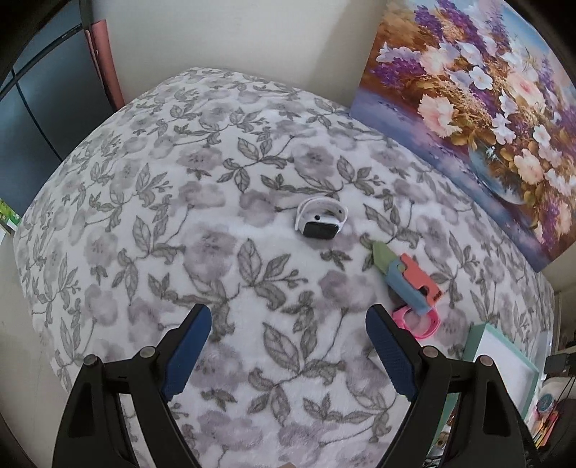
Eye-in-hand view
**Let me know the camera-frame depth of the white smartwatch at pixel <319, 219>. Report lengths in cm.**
22.9 centimeters or so.

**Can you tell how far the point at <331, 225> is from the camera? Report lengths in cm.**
Depth: 23.1 centimeters.

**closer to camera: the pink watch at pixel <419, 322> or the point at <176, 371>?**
The point at <176, 371> is nearer the lens.

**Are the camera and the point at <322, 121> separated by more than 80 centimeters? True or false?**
False

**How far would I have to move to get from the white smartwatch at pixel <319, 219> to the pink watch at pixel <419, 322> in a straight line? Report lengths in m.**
That's roughly 0.174 meters.

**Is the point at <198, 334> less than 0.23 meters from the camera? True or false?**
True

